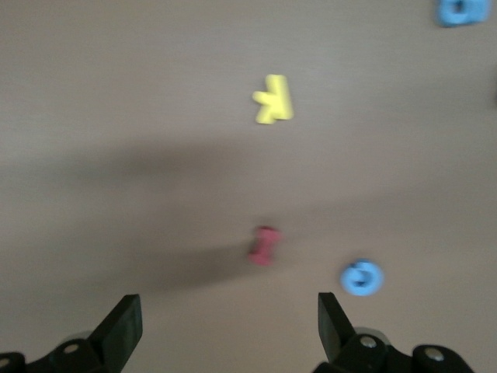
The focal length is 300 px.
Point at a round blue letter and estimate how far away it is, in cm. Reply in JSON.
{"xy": [362, 277], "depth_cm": 26.8}
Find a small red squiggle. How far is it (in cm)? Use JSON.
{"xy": [264, 245], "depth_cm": 25.6}
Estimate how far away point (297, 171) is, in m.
0.25
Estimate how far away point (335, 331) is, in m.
0.12
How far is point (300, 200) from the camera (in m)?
0.25
